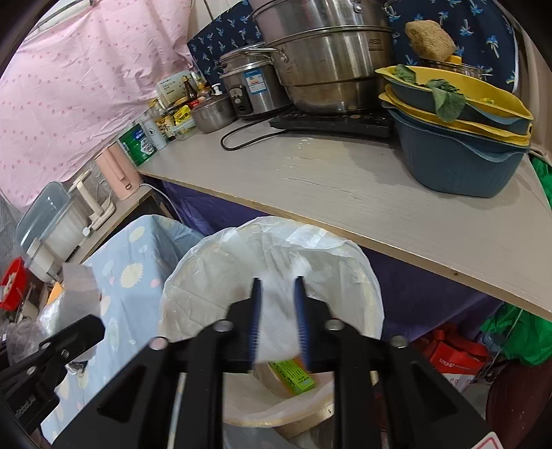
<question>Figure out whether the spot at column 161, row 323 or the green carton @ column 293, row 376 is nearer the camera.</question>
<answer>The spot at column 161, row 323</answer>
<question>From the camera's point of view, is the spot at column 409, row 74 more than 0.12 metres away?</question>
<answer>Yes</answer>
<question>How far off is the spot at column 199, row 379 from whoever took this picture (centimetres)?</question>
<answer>5.0 centimetres</answer>
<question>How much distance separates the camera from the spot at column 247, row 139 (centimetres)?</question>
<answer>52.4 centimetres</answer>
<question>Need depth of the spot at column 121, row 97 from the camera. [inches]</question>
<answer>27.3 inches</answer>
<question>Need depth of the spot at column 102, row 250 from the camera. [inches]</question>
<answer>17.1 inches</answer>
